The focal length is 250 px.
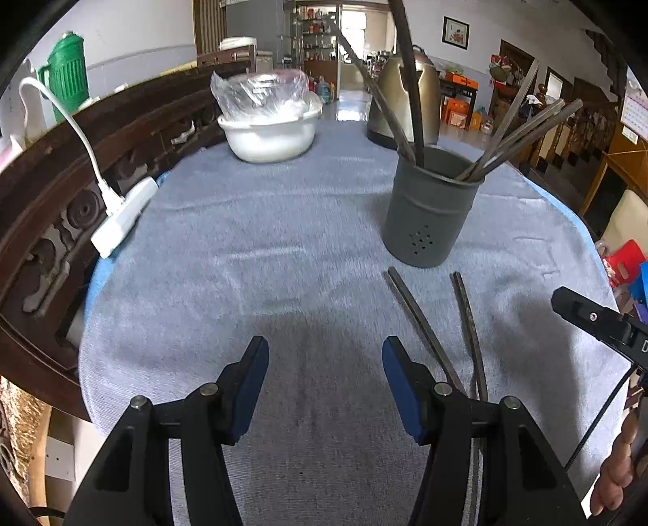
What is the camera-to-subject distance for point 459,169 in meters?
0.20

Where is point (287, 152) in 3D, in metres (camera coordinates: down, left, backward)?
(-0.203, 0.057, -0.364)

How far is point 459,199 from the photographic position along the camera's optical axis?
0.17m

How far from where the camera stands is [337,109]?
113.86 inches

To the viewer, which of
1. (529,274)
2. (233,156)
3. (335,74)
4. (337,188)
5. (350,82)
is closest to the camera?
(529,274)

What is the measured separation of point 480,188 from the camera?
35.6cm

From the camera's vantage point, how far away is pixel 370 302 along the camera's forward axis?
206 mm

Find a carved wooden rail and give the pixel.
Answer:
(61, 194)

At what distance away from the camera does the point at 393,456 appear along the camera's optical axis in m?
0.13

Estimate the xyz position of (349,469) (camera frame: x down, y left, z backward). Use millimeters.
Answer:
(121, -17, -123)

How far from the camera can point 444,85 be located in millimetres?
2573

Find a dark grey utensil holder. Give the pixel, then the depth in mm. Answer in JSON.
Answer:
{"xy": [429, 211], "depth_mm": 181}

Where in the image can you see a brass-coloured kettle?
(405, 101)

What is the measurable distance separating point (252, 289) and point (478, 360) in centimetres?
20.2

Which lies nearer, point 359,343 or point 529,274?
point 359,343

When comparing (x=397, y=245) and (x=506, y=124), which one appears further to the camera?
(x=397, y=245)

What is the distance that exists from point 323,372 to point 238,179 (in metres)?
0.31

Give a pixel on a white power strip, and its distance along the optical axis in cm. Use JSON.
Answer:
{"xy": [124, 215], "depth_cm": 23.2}

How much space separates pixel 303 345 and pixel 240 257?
0.373 feet

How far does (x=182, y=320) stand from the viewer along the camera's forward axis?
0.19m

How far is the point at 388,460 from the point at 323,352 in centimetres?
9.2

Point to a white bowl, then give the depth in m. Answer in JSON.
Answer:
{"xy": [267, 134], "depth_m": 0.321}
